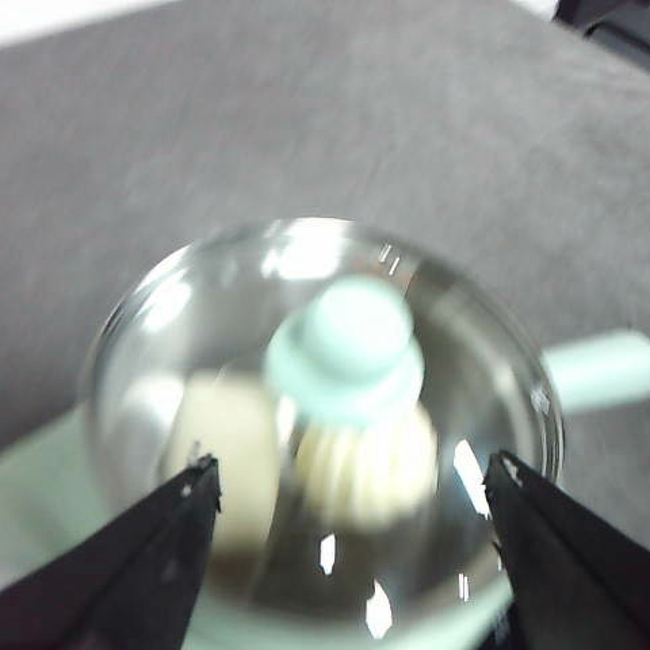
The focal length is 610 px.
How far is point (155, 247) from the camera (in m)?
0.415
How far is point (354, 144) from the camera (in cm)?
52.7
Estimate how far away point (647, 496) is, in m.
0.378
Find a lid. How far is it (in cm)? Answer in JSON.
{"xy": [352, 382], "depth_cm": 17.9}
